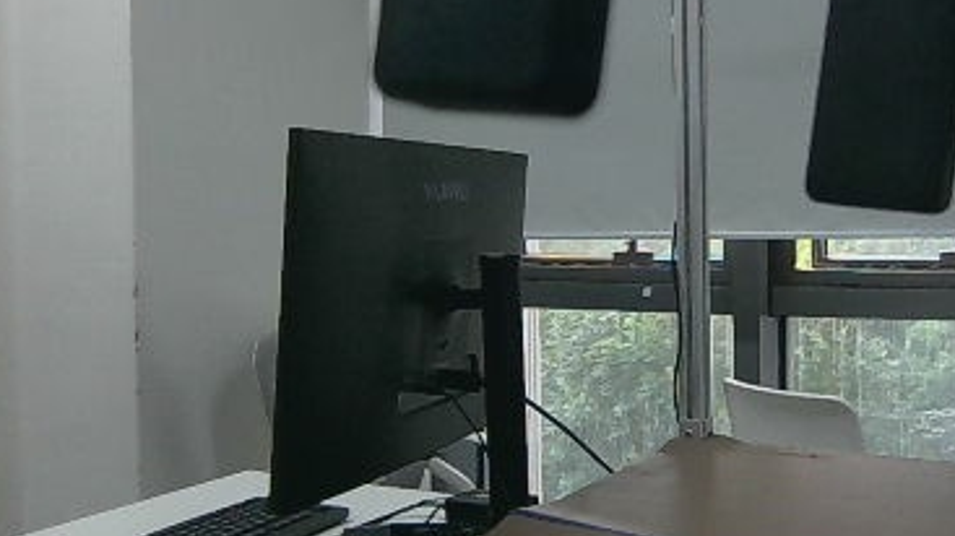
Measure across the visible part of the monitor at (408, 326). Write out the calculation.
Actual span ≈ 31.1 cm
Opposite edges: (401, 465), (418, 143)
Span in pixels = √((418 − 401)² + (465 − 143)²) = 322 px
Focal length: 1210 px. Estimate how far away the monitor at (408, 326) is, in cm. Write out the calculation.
Distance = focal length × actual span / span in pixels = 1210 × 31.1 / 322 = 116.9 cm
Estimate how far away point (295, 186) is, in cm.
98.0
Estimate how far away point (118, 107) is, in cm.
225.1
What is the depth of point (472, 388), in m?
1.277
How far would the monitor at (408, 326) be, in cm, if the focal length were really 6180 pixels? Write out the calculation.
Distance = focal length × actual span / span in pixels = 6180 × 31.1 / 322 = 596.9 cm
